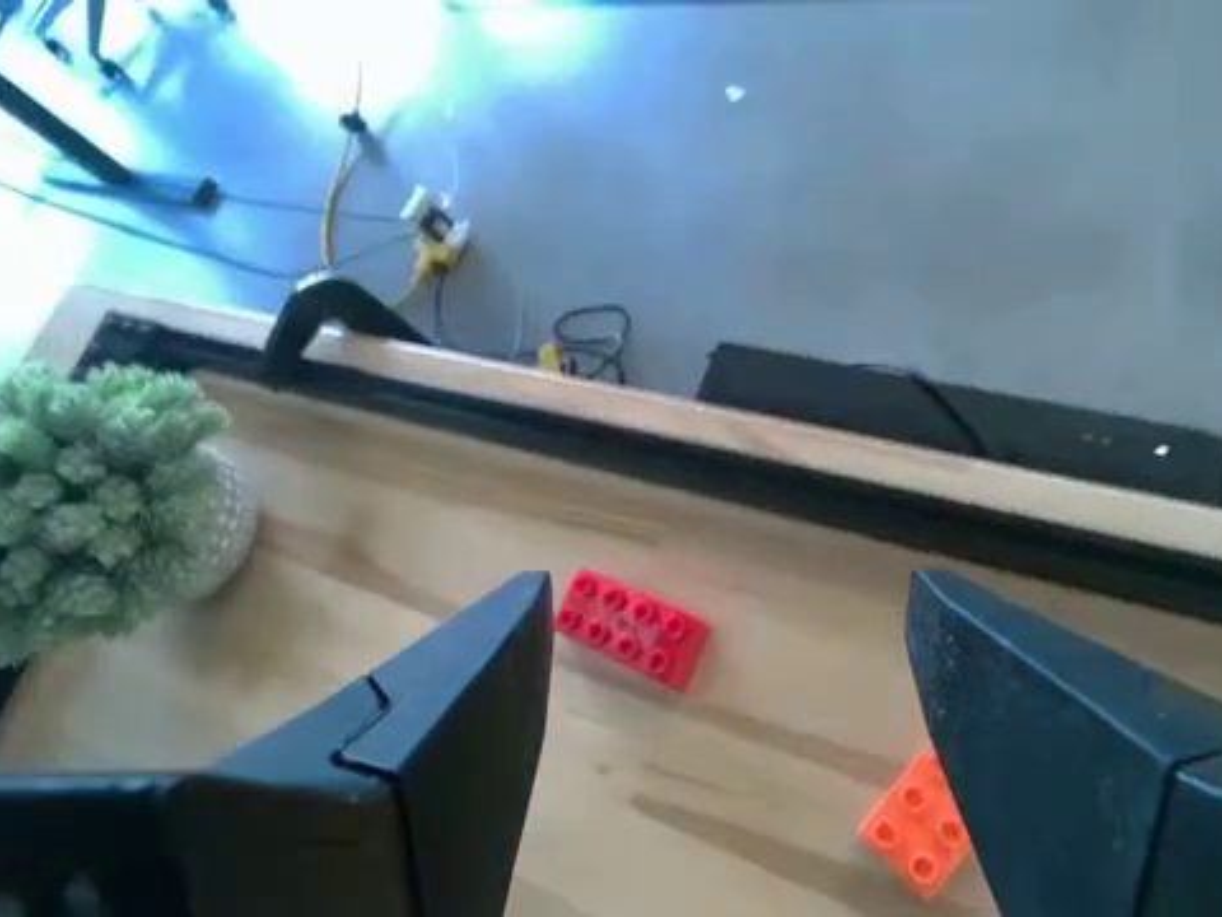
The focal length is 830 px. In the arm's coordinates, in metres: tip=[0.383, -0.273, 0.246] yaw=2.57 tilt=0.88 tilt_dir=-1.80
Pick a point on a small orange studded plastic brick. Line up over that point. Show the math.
Small orange studded plastic brick: pixel (912, 829)
Going straight down, the gripper lands at: (932, 773)
Offset right in the picture ≈ -0.007 m
Offset up in the picture ≈ -0.021 m
Picture right, in the arm's axes = (cos(yaw), sin(yaw)) = (cos(2.57), sin(2.57)) = (-0.841, 0.541)
Picture up, in the arm's axes = (-sin(yaw), cos(yaw)) = (-0.541, -0.841)
Move = offset right × picture right + offset up × picture up = -0.007 × (-0.841, 0.541) + (-0.021) × (-0.541, -0.841) = (0.017, 0.014) m
Target = tip + move = (0.383, -0.273) + (0.017, 0.014) = (0.400, -0.259) m
Distance to move = √(0.017² + 0.014²) = 0.022 m
Lined up before the move (within 0.02 m)? 0.022 ≥ 0.02, so no
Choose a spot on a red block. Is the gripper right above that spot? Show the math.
Red block: pixel (625, 622)
Going straight down, the gripper lands at: (932, 773)
Offset right in the picture ≈ -0.120 m
Offset up in the picture ≈ 0.064 m
Picture right, in the arm's axes = (cos(yaw), sin(yaw)) = (cos(2.57), sin(2.57)) = (-0.841, 0.541)
Picture up, in the arm's axes = (-sin(yaw), cos(yaw)) = (-0.541, -0.841)
Move = offset right × picture right + offset up × picture up = -0.120 × (-0.841, 0.541) + 0.064 × (-0.541, -0.841) = (0.066, -0.119) m
Target = tip + move = (0.383, -0.273) + (0.066, -0.119) = (0.449, -0.392) m
Distance to move = √(0.066² + (-0.119)²) = 0.136 m
Lined up (within 0.02 m)? 0.136 ≥ 0.02, so no
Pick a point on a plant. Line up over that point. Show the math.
Plant: pixel (59, 510)
Going straight down, the gripper lands at: (932, 773)
Offset right in the picture ≈ -0.348 m
Offset up in the picture ≈ 0.108 m
Picture right, in the arm's axes = (cos(yaw), sin(yaw)) = (cos(2.57), sin(2.57)) = (-0.841, 0.541)
Picture up, in the arm's axes = (-sin(yaw), cos(yaw)) = (-0.541, -0.841)
Move = offset right × picture right + offset up × picture up = -0.348 × (-0.841, 0.541) + 0.108 × (-0.541, -0.841) = (0.234, -0.279) m
Target = tip + move = (0.383, -0.273) + (0.234, -0.279) = (0.617, -0.552) m
Distance to move = √(0.234² + (-0.279)²) = 0.364 m
Lined up before the move (within 0.02 m)? 0.364 ≥ 0.02, so no
